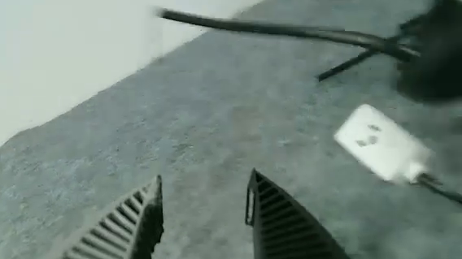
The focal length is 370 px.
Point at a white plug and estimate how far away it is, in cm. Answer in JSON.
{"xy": [381, 145], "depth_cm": 22.5}
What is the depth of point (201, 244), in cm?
24.2
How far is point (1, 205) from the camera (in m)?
0.356
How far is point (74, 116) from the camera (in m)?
0.434
